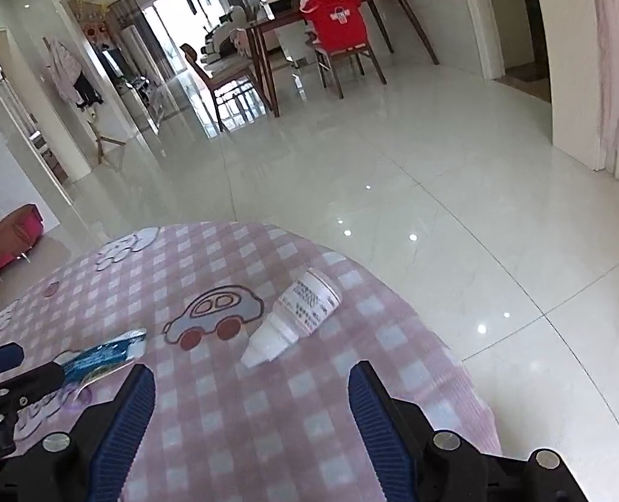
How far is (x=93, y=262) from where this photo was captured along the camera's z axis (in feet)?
1.080

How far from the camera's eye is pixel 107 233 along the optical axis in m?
2.110

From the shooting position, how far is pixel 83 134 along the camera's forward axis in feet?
11.344

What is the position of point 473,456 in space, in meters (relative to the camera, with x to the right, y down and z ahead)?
(0.039, 0.045, 0.070)

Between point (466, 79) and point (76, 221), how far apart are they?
3.084 meters

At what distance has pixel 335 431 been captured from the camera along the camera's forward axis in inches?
5.58

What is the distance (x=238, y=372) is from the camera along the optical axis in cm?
17.9

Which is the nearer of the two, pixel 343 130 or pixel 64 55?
pixel 343 130

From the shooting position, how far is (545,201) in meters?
1.172

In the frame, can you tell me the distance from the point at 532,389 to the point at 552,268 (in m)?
0.409

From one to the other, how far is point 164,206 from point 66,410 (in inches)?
80.55

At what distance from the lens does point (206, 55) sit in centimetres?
475.6

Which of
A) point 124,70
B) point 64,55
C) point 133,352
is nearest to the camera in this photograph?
point 133,352

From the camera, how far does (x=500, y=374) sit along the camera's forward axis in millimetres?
794

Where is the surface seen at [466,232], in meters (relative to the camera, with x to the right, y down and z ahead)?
(0.534, -0.067, 1.188)

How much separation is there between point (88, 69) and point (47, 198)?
1716 millimetres

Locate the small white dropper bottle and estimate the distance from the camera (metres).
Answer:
(298, 318), 0.183 metres

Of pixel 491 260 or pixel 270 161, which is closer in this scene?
pixel 491 260
